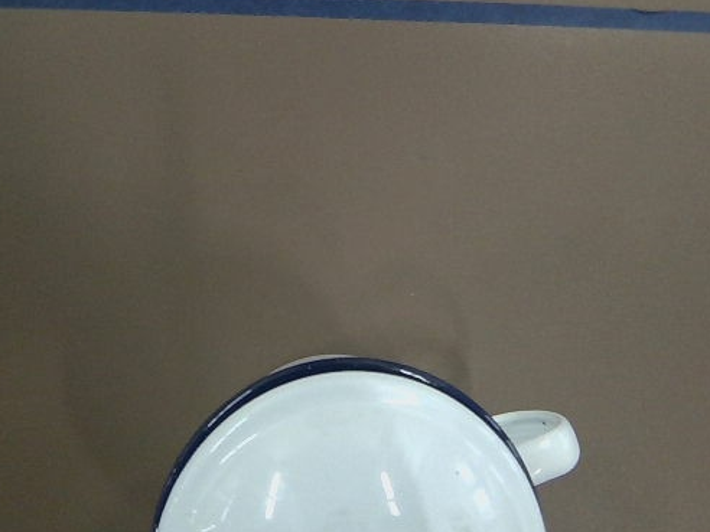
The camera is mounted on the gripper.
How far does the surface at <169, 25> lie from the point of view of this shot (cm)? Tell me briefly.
Measured from the camera, the surface at <169, 25> is 29.0 cm away.

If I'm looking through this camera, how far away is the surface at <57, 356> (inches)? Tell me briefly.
From the lens, the surface at <57, 356> is about 11.0 in away.

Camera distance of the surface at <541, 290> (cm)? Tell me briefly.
Relative to the camera, the surface at <541, 290> sits at a depth of 29.8 cm.

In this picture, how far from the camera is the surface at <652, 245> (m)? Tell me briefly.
The distance from the camera to the surface at <652, 245> is 0.303 m.

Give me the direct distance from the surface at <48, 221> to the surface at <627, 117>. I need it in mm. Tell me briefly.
The straight-line distance between the surface at <48, 221> and the surface at <627, 117> is 258 mm.

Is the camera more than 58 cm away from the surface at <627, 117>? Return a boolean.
False

